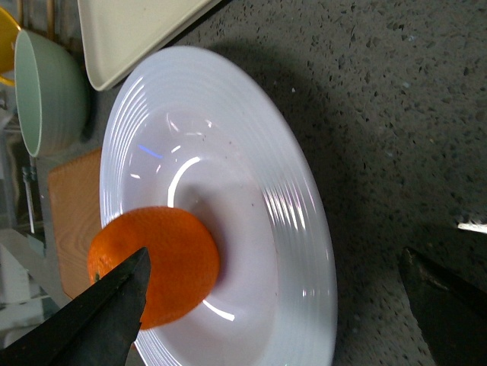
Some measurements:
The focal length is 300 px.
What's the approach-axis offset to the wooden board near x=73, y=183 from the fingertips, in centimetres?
26.1 cm.
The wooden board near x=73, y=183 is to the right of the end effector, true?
No.
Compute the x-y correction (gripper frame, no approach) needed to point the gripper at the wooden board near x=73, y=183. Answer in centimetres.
Left 22.8 cm and down 12.0 cm.
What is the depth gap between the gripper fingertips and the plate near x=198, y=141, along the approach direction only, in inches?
3.9 in.
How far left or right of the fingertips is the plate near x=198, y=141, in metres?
Left 0.036 m.
